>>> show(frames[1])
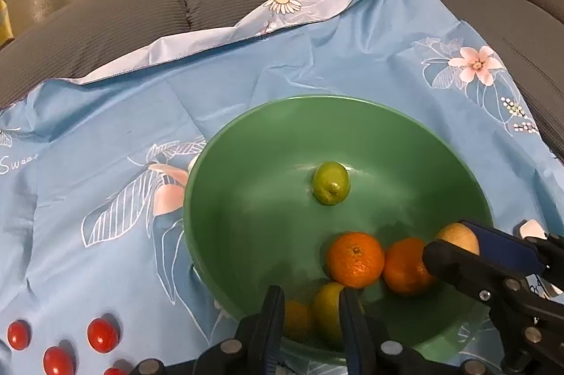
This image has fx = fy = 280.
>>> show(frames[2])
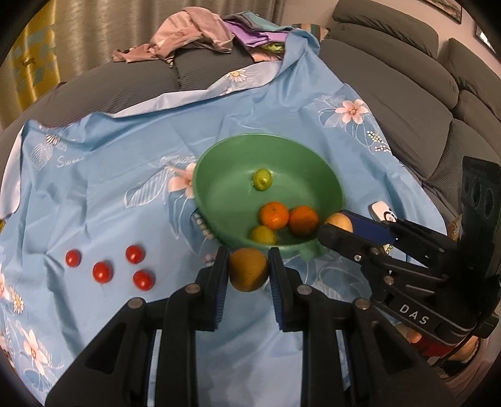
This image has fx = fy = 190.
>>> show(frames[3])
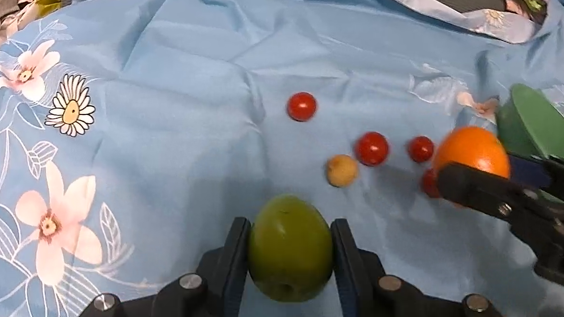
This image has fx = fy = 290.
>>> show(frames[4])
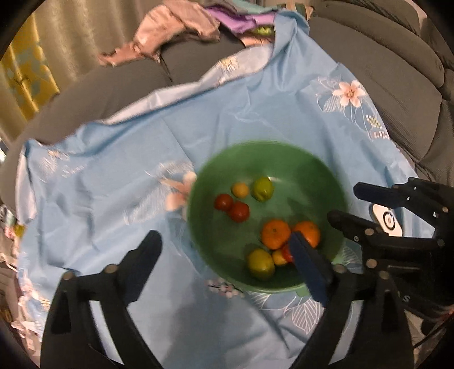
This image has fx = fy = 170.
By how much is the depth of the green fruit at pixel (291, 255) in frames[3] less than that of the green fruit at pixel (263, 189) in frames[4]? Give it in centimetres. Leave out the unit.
16.6

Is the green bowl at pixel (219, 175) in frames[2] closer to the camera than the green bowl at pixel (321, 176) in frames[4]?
nope

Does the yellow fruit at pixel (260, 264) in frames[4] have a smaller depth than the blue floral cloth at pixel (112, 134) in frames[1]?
yep

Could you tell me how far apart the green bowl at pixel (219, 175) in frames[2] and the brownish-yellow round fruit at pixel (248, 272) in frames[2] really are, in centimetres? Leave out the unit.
22.2

